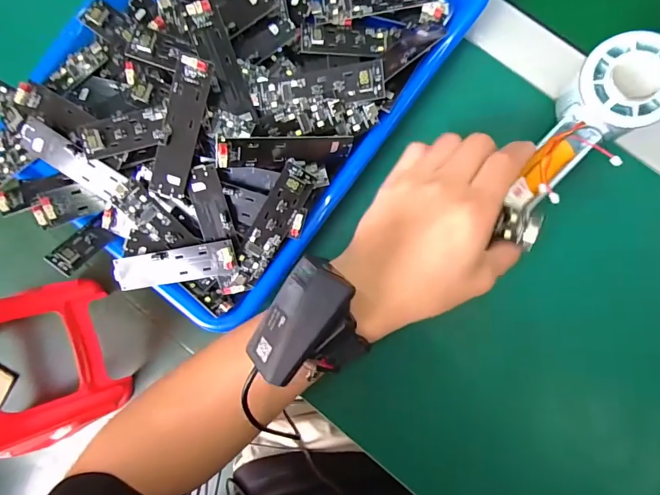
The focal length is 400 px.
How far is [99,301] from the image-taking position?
1.053 metres

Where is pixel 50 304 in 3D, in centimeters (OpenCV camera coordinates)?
(-61.1, 12.4, 89.0)

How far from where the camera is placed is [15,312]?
802mm

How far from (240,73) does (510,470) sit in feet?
1.175

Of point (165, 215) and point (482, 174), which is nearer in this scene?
point (482, 174)

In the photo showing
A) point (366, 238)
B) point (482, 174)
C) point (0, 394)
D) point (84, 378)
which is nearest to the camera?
point (482, 174)

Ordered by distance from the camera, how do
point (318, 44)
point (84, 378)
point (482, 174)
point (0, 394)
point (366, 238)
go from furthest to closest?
point (0, 394), point (84, 378), point (318, 44), point (366, 238), point (482, 174)

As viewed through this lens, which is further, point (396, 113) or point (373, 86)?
point (396, 113)

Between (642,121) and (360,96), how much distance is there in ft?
0.571

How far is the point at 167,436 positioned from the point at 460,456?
0.221 metres

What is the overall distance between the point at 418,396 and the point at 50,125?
342mm

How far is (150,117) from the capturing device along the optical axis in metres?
0.267

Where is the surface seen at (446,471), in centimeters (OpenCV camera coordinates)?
(9.1, 17.5, 31.7)

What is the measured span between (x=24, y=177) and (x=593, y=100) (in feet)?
1.305

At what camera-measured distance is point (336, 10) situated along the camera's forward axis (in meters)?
0.297

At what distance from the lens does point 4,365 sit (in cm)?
108.0

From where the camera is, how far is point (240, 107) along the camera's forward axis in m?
0.272

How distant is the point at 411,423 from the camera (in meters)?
0.324

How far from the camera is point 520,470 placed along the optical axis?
312mm

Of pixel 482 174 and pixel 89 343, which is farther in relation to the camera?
pixel 89 343

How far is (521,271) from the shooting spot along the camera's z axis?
1.076ft

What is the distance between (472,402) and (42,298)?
908mm

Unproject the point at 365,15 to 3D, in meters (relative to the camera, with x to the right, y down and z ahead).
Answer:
(0.027, -0.172, 0.297)
